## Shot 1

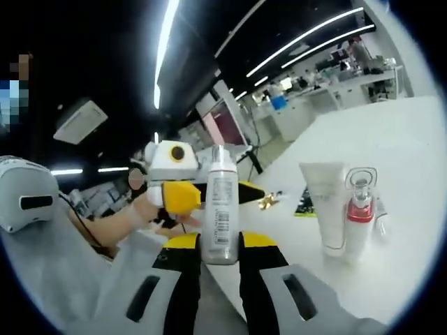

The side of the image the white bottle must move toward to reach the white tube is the right.
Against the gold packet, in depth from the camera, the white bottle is closer.
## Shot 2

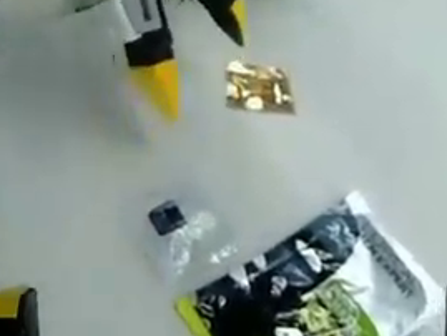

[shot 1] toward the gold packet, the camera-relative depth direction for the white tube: farther
